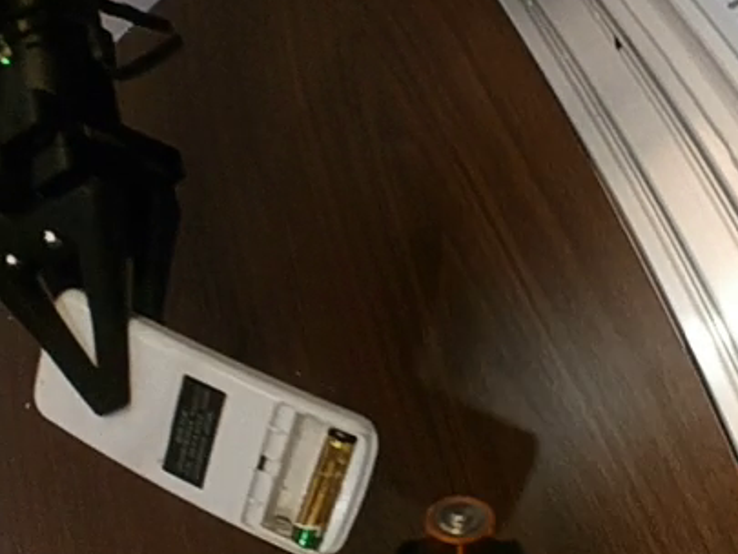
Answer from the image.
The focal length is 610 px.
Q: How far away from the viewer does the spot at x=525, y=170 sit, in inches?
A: Maybe 12in.
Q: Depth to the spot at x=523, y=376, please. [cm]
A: Roughly 27cm.
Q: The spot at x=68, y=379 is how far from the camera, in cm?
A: Somewhere near 20cm.
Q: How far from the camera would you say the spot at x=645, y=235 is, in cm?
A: 25cm.
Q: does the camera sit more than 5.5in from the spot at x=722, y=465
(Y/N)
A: Y
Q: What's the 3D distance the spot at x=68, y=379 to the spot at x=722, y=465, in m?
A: Just about 0.25m.
